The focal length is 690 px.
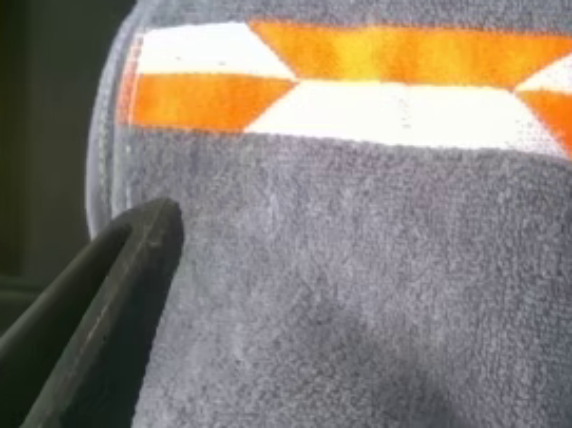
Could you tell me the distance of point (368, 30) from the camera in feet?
0.608

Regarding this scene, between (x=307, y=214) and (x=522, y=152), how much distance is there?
5.8 centimetres

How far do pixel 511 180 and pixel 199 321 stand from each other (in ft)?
0.303

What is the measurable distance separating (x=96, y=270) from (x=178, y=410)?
10.0 centimetres

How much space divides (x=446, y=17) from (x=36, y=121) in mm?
200

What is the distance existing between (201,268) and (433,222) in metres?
0.068

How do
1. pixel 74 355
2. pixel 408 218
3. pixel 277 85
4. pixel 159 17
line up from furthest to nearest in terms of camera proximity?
pixel 159 17 → pixel 277 85 → pixel 408 218 → pixel 74 355

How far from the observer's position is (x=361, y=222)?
0.176 metres

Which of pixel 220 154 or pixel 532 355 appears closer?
pixel 532 355

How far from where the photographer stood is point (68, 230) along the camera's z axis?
28.8 centimetres

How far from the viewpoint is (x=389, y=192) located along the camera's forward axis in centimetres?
17.3

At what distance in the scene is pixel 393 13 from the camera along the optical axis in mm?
183

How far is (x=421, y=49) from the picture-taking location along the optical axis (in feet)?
0.582

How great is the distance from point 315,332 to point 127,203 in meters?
0.073

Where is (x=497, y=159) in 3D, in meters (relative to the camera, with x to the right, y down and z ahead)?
(0.051, -0.013, 0.162)

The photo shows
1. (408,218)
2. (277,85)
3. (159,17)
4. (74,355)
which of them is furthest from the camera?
(159,17)

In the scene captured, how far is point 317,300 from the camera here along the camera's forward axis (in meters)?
0.177

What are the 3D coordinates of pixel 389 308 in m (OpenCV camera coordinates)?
(0.026, 0.024, 0.168)

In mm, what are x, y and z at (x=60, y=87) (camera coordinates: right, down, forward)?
(-94, -53, 309)

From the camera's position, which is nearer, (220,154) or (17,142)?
(220,154)

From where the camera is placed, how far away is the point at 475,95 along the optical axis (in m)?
0.169

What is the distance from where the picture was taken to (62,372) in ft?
0.262

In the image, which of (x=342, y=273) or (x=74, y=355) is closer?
(x=74, y=355)
